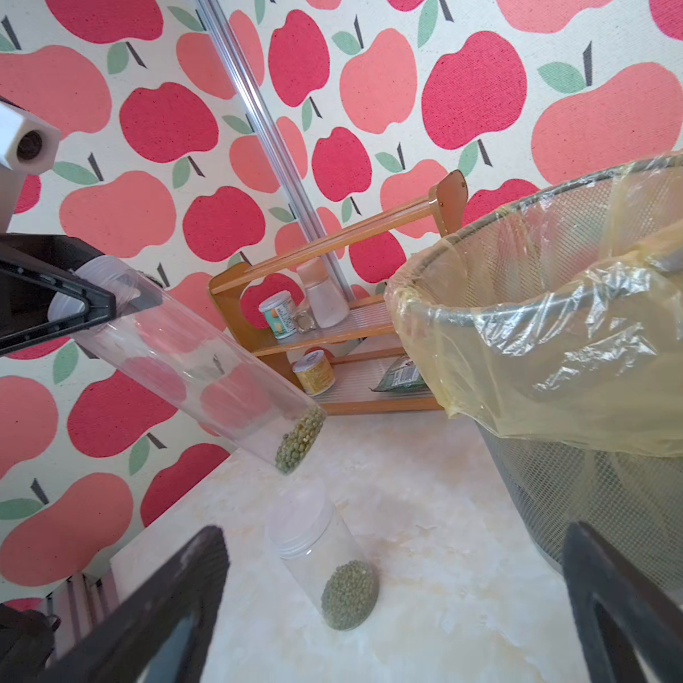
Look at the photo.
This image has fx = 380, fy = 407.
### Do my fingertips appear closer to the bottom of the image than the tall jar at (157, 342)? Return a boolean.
True

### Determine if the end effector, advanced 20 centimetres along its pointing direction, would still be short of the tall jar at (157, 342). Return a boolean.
False

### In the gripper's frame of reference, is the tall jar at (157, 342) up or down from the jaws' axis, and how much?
Down 2.2 centimetres

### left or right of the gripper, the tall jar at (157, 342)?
Left

